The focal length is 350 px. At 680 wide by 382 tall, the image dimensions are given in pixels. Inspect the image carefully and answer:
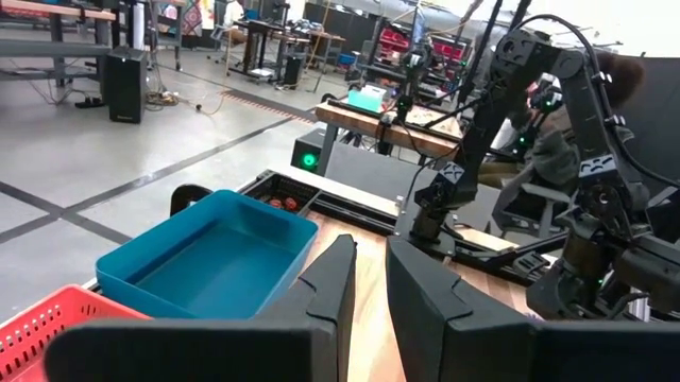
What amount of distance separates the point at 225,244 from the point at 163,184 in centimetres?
208.6

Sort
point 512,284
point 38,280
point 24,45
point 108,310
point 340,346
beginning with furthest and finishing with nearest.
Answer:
point 24,45, point 38,280, point 512,284, point 108,310, point 340,346

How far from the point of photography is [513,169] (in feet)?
5.839

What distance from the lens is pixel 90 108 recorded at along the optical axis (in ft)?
10.648

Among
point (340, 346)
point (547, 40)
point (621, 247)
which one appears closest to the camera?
point (340, 346)

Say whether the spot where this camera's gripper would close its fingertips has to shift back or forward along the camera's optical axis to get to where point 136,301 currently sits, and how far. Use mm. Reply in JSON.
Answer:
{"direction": "forward", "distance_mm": 246}

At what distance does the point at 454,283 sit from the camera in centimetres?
7.1

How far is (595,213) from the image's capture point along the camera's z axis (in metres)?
0.441

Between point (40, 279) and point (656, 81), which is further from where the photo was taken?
point (656, 81)

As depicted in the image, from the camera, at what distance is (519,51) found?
51.1cm

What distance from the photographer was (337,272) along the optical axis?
0.252 feet

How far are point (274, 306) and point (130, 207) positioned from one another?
7.656 ft

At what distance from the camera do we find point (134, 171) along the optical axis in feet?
7.951

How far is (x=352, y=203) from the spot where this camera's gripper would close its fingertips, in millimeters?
657

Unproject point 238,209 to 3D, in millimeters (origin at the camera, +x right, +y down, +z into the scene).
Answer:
(-176, 27, 586)

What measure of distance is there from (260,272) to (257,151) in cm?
289.3

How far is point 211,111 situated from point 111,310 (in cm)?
405.3

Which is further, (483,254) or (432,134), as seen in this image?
(432,134)

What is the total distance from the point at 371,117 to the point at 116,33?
3203 millimetres

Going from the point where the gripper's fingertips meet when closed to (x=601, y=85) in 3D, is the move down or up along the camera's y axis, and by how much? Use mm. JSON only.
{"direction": "up", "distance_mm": 165}

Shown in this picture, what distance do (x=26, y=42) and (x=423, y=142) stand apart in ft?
11.093

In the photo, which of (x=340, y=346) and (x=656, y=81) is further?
(x=656, y=81)

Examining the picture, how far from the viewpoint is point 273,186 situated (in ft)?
2.414

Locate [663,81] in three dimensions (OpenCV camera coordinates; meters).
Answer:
(2.725, -0.956, 2.891)

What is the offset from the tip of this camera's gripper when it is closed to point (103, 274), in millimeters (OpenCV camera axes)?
(-260, 65, 247)

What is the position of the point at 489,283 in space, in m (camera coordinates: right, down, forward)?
(0.276, 0.169, 0.643)

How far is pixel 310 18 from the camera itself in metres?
5.281
